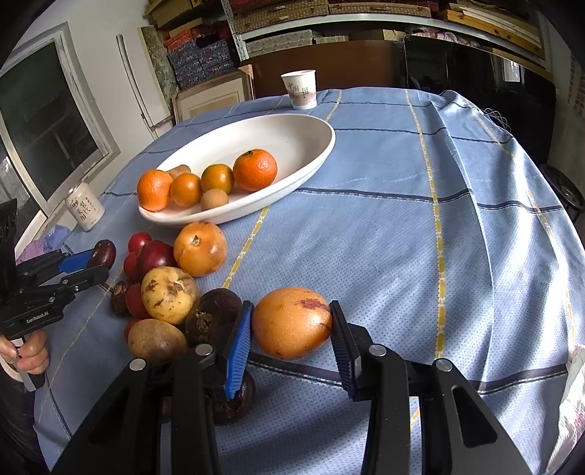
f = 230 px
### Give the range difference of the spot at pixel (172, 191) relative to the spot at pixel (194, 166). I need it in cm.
My estimate is -10.3 centimeters.

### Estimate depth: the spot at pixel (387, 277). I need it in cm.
Close to 14.8 centimeters.

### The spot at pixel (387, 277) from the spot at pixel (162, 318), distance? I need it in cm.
Somewhere around 15.8 centimeters.

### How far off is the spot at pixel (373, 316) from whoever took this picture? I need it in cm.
The spot at pixel (373, 316) sits about 13.2 centimeters away.

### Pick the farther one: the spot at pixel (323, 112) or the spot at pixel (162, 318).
Probably the spot at pixel (323, 112).

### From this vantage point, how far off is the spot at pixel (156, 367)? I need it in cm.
Its depth is about 6.4 centimeters.

